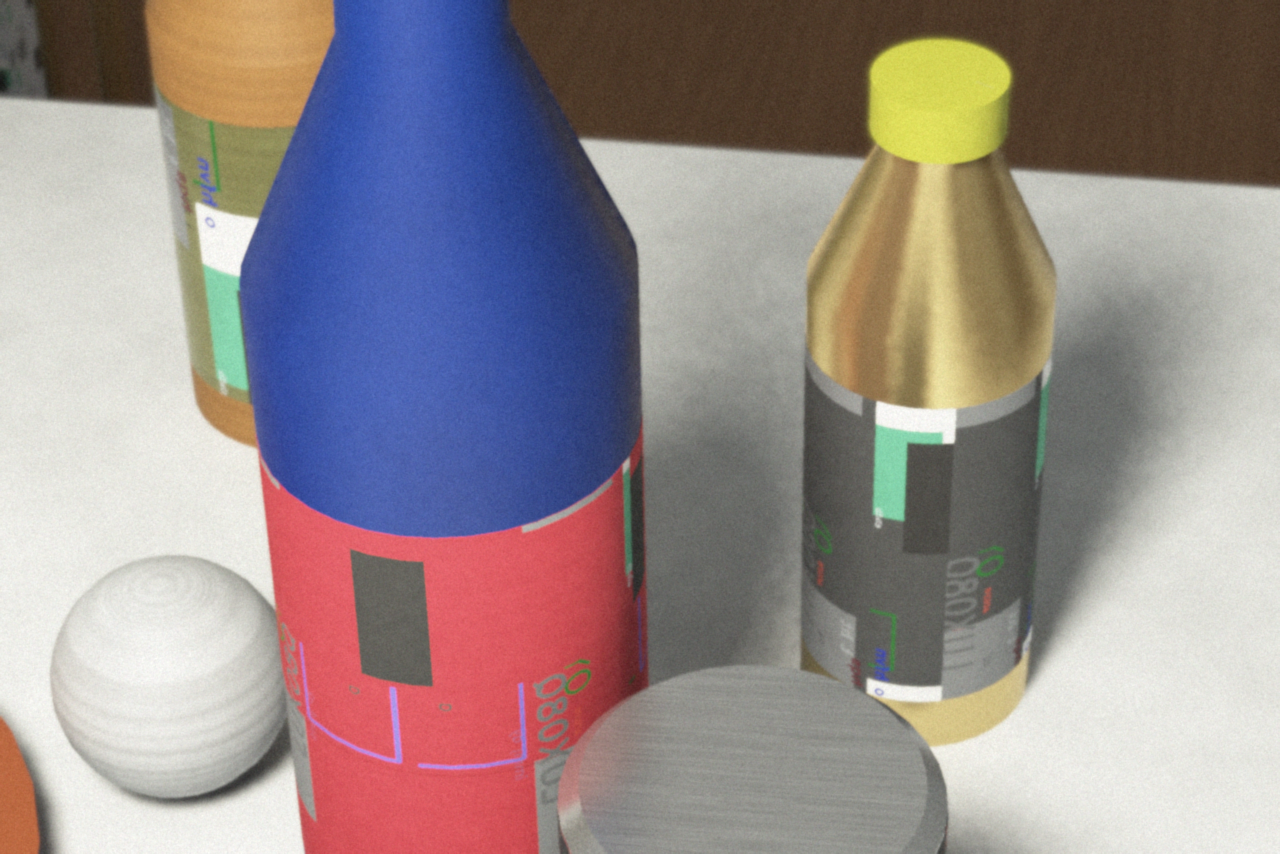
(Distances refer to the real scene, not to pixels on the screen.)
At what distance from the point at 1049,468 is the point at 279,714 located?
0.751ft

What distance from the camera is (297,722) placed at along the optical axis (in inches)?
26.00

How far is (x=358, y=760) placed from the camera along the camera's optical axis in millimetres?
646

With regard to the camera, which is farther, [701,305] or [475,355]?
[701,305]

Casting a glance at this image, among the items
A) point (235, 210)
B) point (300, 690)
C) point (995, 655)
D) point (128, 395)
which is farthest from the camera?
point (128, 395)

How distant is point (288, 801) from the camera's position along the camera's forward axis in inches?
30.05

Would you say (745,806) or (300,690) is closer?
(745,806)

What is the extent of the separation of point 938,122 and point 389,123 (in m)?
0.155

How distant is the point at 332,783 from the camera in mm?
657

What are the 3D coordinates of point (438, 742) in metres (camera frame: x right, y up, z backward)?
(-0.040, -0.062, -0.636)

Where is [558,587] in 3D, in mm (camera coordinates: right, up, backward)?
(-16, -31, -620)

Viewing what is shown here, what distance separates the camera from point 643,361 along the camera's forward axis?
35.45 inches

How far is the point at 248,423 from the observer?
868 millimetres

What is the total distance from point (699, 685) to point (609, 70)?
1827 mm

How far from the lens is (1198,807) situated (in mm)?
756

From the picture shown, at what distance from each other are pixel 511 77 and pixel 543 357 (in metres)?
0.051

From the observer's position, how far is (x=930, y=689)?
76.2 centimetres

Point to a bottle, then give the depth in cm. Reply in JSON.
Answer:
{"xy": [927, 405], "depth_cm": 71.1}
